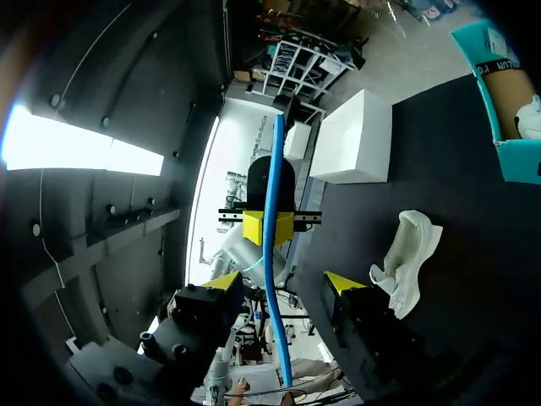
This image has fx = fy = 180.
Measure the insole at (269, 250) to the shoe at (407, 254), straight line.
Answer:
0.38 metres
What's the depth to the insole at (269, 250)?
Answer:
0.11 metres
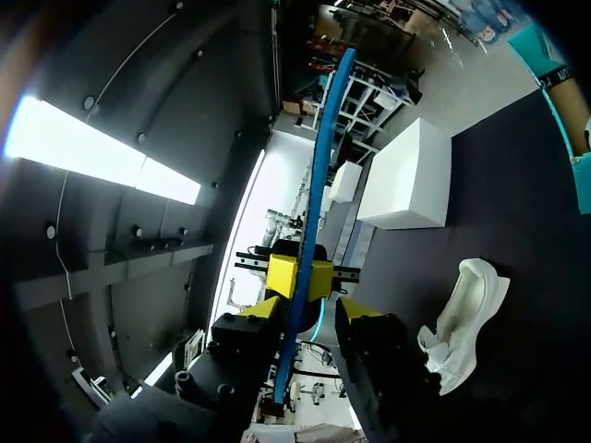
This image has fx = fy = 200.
Measure the white shoe at (462, 317) to the white box at (405, 175), straight line.
Answer:
0.38 metres
What's the depth to the white box at (405, 175)?
Answer:
0.47 metres
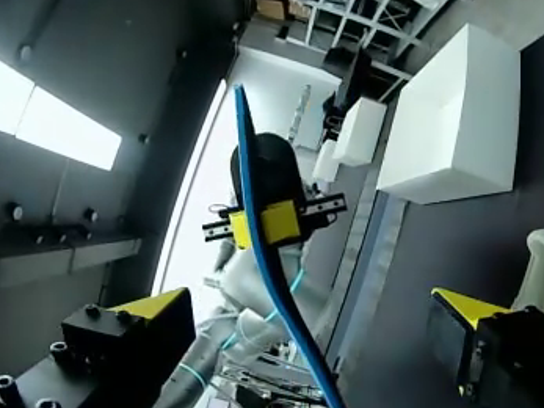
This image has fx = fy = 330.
Measure the insole at (272, 275) to the surface at (453, 269), straight line.
Answer:
0.55 metres
What's the depth to the insole at (272, 275)?
Answer:
0.19 metres
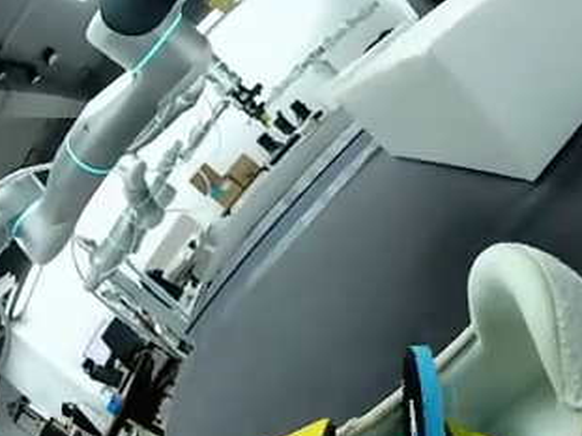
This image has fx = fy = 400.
Measure the surface at (212, 247) to the white box at (511, 62), straight line.
Answer:
4.37 metres
What's the depth to the white box at (511, 62)?
Answer:
0.25 metres
